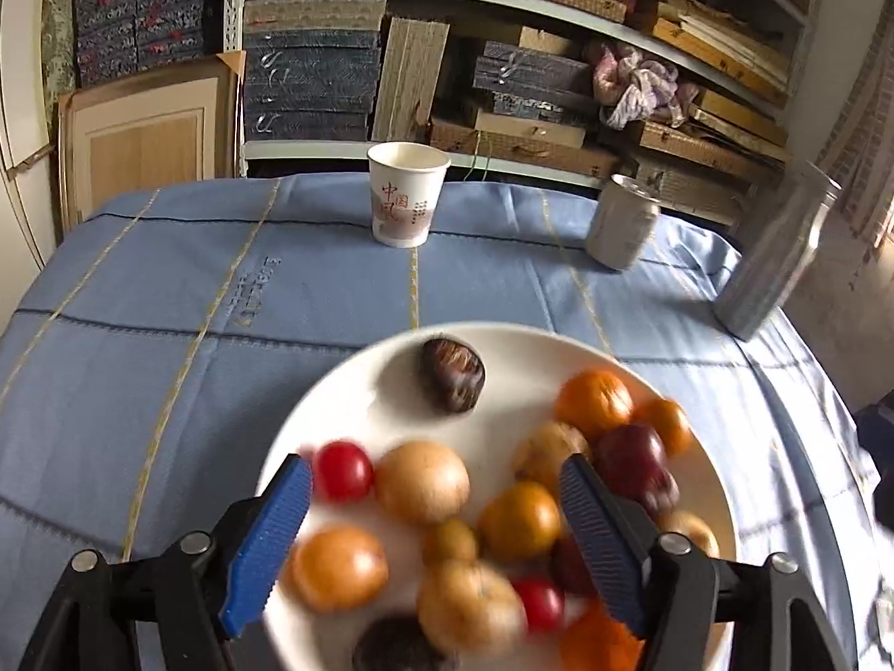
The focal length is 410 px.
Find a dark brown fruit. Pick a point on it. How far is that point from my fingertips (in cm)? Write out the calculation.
Where the fingertips would meet: at (433, 464), depth ≈ 13.1 cm
Dark brown fruit: at (452, 374), depth ≈ 23.0 cm
Forward = object depth - fingertip depth = 23.0 - 13.1 = 9.9 cm
Right of the fingertips ≈ 1.0 cm
Down from the fingertips ≈ -2.4 cm
Total distance = √(forward² + right² + down²) = √(9.9² + 1.0² + (-2.4)²) = 10.2 cm
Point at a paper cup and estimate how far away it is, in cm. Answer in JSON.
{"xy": [406, 193], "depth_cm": 32.7}
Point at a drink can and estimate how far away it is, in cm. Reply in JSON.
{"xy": [624, 220], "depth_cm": 36.2}
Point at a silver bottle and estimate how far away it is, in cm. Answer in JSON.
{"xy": [773, 258], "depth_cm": 30.6}
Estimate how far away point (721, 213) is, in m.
1.203
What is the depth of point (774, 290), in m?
0.322
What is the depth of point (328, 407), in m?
0.206
